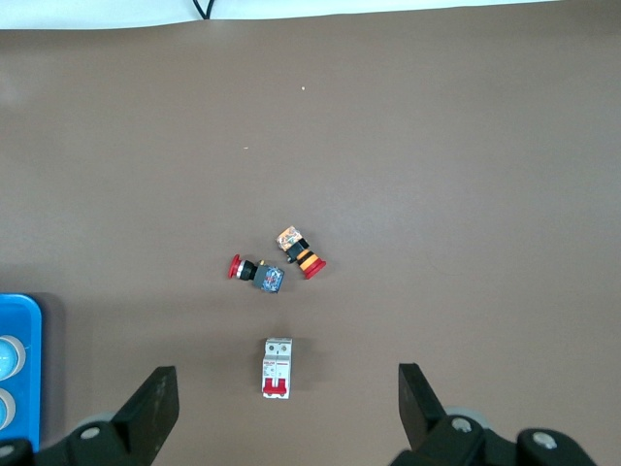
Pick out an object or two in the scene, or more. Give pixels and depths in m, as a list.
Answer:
- white breaker [277,367]: 0.502 m

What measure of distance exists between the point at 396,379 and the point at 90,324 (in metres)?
0.470

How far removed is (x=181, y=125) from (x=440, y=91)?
0.403 meters

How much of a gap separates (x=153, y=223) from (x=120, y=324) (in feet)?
0.527

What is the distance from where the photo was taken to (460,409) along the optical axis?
1.846 feet

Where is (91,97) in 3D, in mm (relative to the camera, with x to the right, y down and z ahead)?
(-344, -213, 579)

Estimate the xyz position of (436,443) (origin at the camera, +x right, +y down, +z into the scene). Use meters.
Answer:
(0.032, 0.054, 0.097)

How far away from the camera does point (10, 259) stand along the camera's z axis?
568 millimetres

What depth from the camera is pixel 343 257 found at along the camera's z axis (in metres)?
0.570

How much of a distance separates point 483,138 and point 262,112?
344mm

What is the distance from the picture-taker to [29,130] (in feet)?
1.891

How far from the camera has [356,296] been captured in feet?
1.864

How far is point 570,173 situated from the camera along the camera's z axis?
1.889 ft

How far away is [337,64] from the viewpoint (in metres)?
0.582

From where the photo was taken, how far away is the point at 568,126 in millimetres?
578
